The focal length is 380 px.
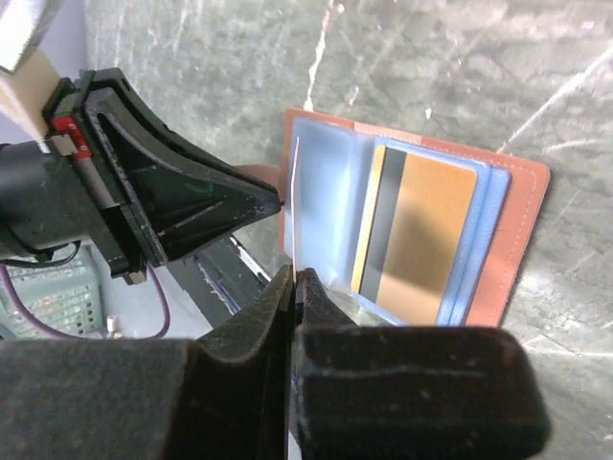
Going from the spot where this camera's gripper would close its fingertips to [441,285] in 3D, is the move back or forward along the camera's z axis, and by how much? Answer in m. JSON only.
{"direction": "forward", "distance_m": 0.030}

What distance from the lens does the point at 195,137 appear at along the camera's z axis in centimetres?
35.8

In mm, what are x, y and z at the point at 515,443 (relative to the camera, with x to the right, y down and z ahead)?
(15, 16, 28)

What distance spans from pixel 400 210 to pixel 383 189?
14mm

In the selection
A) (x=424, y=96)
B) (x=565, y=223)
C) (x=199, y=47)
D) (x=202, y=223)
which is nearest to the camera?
(x=565, y=223)

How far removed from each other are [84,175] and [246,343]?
0.469 feet

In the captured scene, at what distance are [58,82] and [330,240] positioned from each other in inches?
6.42

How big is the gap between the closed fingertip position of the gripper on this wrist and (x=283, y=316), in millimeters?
56

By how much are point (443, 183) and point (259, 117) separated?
15.9cm

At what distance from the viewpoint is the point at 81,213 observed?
0.588 ft

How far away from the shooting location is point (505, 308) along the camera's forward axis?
16.8 cm

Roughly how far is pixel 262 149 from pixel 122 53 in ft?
1.029

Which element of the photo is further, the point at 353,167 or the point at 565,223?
the point at 353,167

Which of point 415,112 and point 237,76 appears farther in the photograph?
point 237,76

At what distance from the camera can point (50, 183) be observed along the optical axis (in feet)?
0.589

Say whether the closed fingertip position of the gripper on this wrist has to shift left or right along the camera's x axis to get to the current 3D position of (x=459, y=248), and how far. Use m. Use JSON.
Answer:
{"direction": "right", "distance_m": 0.069}

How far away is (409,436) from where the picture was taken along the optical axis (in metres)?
0.028

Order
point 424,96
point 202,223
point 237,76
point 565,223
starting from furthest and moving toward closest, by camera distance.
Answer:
point 237,76 > point 202,223 > point 424,96 > point 565,223

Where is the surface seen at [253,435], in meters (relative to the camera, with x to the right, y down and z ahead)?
(-0.010, 0.034, 0.061)

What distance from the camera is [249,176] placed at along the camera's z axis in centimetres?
22.0

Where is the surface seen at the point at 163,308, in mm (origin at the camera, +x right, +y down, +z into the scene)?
(-188, 101, 468)

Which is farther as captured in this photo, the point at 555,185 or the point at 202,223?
the point at 202,223

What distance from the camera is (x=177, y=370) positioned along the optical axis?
0.032 meters

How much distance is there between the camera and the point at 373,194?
198mm

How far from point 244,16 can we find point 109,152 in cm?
16.0

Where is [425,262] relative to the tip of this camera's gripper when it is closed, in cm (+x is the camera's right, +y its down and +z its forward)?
(5.7, 0.0, 3.3)

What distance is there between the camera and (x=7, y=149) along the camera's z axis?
0.184 m
